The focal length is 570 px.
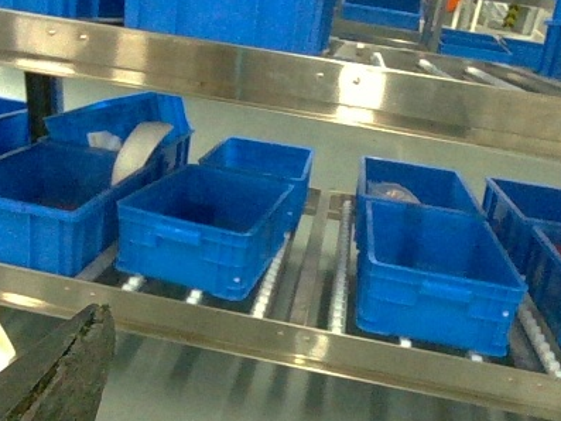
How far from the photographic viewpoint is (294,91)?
941 mm

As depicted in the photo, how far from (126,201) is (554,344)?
3.354 feet

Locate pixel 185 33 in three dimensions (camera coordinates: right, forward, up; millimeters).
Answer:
(-163, 964, 306)

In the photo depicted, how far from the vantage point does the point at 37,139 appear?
1.99 metres

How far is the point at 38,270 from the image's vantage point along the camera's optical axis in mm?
1236

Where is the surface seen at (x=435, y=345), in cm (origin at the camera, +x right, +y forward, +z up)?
(34.1, 125.5, -29.7)

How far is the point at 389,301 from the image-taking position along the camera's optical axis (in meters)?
1.20

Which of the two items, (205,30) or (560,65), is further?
(560,65)

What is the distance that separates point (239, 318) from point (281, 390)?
434mm

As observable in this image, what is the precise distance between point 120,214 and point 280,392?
0.64m

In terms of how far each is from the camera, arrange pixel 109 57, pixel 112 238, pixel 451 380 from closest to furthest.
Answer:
pixel 109 57, pixel 451 380, pixel 112 238

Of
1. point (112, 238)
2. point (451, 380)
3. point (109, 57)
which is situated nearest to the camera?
point (109, 57)

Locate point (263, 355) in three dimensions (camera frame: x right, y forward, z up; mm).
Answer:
(-36, 1203, -306)

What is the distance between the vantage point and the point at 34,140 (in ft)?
6.54

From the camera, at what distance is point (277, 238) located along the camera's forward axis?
150.5 centimetres

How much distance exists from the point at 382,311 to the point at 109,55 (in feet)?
2.43

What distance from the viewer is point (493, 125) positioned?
36.82 inches

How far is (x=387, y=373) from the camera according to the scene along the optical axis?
1193 millimetres

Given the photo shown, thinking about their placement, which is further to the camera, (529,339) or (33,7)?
(529,339)

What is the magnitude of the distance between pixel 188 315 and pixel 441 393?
0.55 m

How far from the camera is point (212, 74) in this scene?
37.18 inches

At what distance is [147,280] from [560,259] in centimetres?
96.1

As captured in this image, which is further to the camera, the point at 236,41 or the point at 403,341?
the point at 403,341
